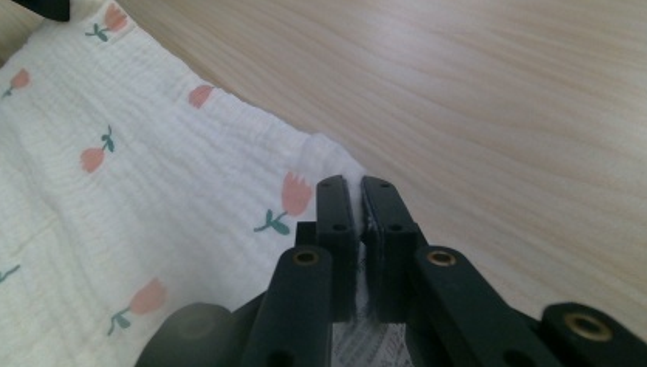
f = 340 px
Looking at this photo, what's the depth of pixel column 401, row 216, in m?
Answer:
0.084
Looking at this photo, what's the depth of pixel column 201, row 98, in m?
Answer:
0.199
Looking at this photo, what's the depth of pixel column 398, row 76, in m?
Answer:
0.194
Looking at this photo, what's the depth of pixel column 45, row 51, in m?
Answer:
0.246
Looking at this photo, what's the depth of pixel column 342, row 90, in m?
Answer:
0.195
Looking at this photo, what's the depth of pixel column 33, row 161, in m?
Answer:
0.193
